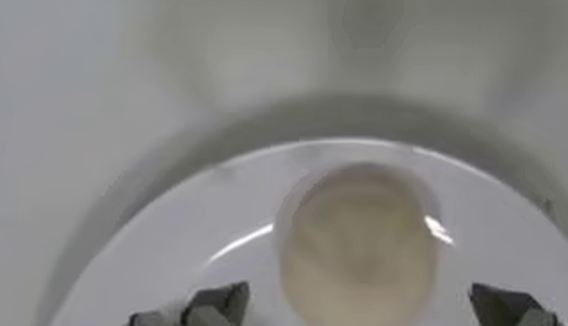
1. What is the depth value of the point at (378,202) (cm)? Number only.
29.4
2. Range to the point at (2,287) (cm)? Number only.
30.3
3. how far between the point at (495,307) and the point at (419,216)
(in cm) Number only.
9.9
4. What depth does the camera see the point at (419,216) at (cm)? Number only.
29.5
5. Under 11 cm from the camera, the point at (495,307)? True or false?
False
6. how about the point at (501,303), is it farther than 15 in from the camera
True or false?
False
